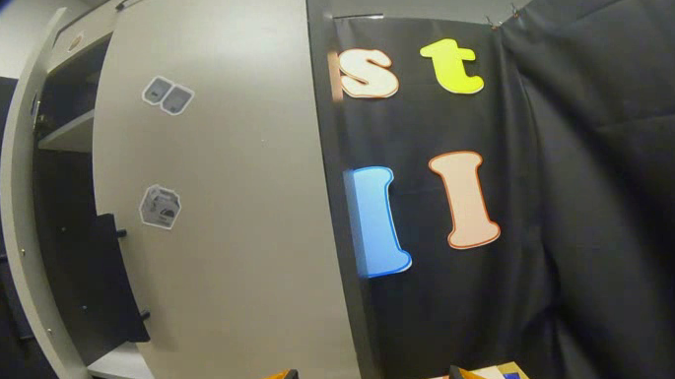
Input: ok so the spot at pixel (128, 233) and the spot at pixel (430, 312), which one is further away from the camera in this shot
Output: The spot at pixel (430, 312).
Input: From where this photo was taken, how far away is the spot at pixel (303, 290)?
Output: 27.2 centimetres.
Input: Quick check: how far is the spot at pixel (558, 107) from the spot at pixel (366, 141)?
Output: 58.6 centimetres.
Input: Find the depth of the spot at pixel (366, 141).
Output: 85.1 centimetres.
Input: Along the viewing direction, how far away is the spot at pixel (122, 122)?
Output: 26.6 centimetres.
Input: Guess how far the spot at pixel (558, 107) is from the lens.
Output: 72.8 centimetres.
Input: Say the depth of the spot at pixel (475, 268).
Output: 78.9 centimetres.
